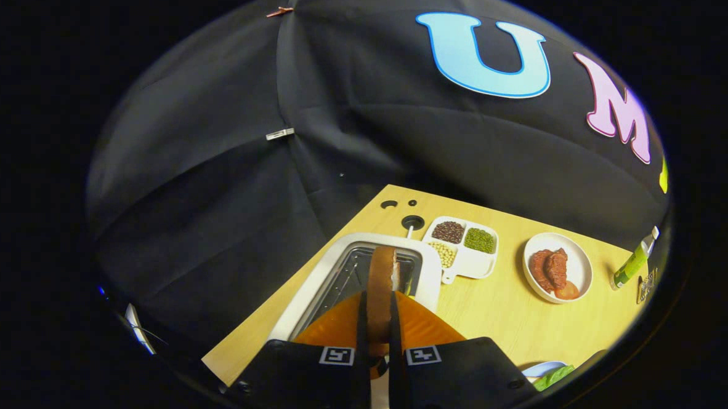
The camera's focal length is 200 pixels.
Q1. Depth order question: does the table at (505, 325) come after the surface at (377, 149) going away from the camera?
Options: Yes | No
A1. No

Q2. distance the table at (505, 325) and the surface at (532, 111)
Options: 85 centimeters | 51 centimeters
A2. 51 centimeters

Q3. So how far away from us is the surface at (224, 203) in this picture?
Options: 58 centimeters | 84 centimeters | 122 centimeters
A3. 58 centimeters

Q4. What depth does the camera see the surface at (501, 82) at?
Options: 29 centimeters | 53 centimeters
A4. 29 centimeters

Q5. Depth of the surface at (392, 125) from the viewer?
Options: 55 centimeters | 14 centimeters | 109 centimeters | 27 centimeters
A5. 55 centimeters

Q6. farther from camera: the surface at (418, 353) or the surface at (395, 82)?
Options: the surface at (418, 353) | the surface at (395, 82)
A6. the surface at (395, 82)

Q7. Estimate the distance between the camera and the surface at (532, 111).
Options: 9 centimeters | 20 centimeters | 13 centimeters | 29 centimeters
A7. 29 centimeters

